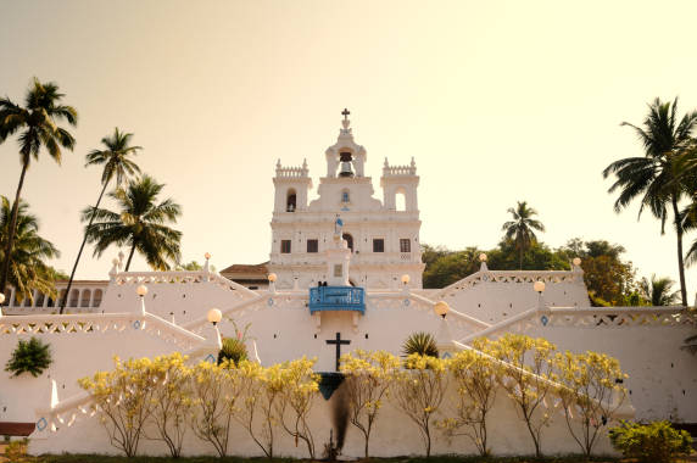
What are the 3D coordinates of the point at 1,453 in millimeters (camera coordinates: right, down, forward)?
(-8373, 5370, 11605)

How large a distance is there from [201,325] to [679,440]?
1531 centimetres

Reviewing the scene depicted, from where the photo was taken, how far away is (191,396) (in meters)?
10.7

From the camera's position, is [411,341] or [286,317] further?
[286,317]

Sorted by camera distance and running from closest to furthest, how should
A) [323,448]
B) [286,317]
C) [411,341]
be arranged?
[323,448], [411,341], [286,317]

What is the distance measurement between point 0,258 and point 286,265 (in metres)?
17.8

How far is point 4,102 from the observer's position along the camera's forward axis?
22871mm

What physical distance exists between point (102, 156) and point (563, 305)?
27.7 m

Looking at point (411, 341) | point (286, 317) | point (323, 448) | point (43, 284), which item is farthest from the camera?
point (43, 284)

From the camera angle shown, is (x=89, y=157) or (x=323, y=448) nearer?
(x=323, y=448)

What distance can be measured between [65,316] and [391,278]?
76.2 ft

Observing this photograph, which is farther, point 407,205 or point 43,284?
point 407,205

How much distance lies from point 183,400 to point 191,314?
558 inches

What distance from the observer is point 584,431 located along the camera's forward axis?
10.2 meters

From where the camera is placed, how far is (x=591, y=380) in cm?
1073

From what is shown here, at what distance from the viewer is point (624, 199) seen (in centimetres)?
2267

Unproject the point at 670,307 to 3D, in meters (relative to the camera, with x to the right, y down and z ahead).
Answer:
(10.38, 2.45, 15.71)

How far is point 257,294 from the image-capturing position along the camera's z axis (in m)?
21.9

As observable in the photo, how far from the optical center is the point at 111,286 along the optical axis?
81.3ft

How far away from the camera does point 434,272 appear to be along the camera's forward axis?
5427cm

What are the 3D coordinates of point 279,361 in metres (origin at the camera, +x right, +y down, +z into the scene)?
(-2.72, 5.13, 19.10)

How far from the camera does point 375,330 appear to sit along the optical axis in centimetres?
1923

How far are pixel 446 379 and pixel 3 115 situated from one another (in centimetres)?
2383
